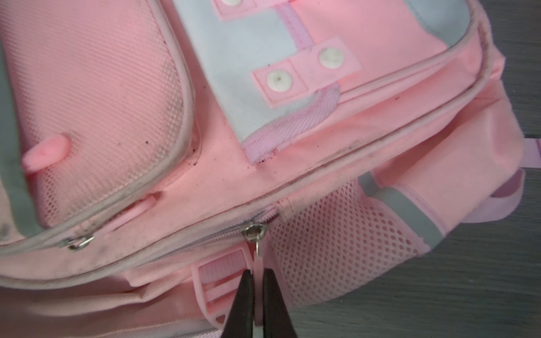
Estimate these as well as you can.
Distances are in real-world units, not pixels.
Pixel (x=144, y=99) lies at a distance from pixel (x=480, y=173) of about 17.3 cm.
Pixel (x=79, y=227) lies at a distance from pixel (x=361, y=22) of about 17.0 cm.
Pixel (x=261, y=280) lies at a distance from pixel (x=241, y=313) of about 1.8 cm.
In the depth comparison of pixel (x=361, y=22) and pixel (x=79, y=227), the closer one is pixel (x=79, y=227).
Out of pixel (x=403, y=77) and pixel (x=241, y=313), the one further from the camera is pixel (x=403, y=77).
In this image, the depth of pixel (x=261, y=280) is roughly 8.0 cm.
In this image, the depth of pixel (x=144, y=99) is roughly 8.6 cm.
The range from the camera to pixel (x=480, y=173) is 10.0 cm.
